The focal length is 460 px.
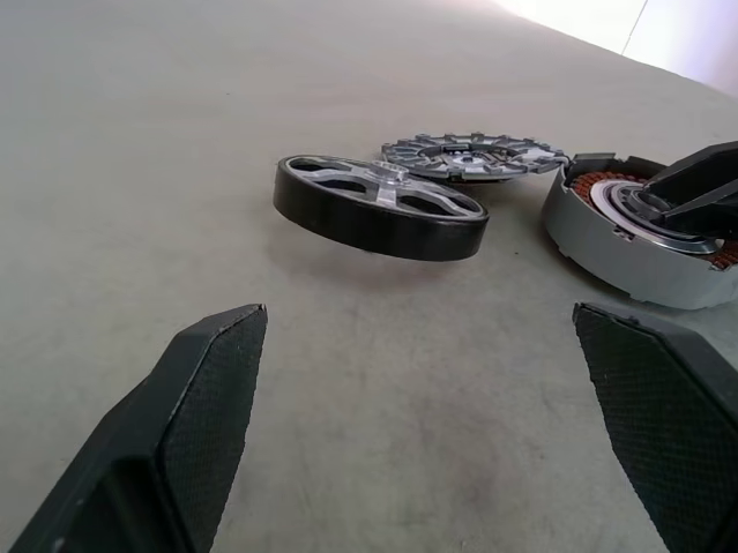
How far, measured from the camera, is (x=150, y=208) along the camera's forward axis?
191 millimetres

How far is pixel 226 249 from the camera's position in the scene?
0.18 meters

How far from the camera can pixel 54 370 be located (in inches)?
4.95

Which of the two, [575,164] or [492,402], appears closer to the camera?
[492,402]

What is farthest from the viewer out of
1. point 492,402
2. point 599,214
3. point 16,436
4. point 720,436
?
point 599,214

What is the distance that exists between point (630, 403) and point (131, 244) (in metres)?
0.17

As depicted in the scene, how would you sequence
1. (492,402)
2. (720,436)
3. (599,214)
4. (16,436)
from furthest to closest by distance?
(599,214) > (492,402) > (16,436) > (720,436)

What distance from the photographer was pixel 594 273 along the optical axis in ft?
0.66

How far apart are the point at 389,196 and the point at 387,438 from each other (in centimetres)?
8.7

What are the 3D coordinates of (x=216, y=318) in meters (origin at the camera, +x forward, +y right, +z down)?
(0.085, -0.029, 0.008)

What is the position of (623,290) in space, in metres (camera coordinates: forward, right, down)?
(0.198, 0.112, 0.006)

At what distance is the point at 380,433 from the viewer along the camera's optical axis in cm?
12.7

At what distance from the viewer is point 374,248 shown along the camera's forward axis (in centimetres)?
15.4

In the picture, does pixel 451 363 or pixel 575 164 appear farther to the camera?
pixel 575 164

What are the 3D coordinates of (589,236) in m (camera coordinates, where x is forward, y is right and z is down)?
(0.197, 0.096, -0.018)

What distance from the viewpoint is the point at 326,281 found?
6.89 inches

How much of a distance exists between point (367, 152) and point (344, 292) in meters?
0.13

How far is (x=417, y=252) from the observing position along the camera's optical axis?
156 mm

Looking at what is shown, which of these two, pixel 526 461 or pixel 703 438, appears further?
pixel 526 461

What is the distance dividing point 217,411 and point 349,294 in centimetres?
10.0

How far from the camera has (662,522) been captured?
0.07 m

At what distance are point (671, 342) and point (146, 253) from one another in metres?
0.17

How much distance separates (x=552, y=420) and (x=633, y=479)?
2.54 inches
